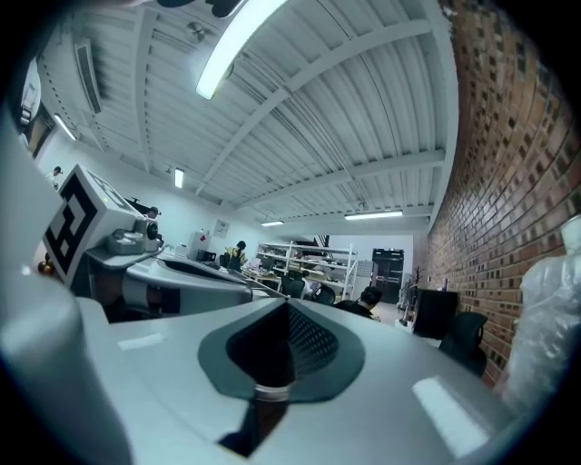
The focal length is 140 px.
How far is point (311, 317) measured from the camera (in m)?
0.08

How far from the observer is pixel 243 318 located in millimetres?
73

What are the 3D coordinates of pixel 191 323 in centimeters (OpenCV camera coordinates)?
(-5.3, 5.3, 5.4)

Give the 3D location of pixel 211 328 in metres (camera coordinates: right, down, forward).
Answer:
(-0.041, 0.054, 0.055)

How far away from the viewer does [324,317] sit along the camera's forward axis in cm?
7.8

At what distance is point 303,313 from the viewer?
87mm

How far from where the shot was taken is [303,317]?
3.40 inches

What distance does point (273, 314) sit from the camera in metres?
0.09

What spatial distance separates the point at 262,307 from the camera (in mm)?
90

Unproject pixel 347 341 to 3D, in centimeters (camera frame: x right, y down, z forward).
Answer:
(2.9, 6.0, 5.5)

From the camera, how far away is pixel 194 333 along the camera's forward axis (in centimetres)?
4.8

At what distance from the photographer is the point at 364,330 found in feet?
0.20
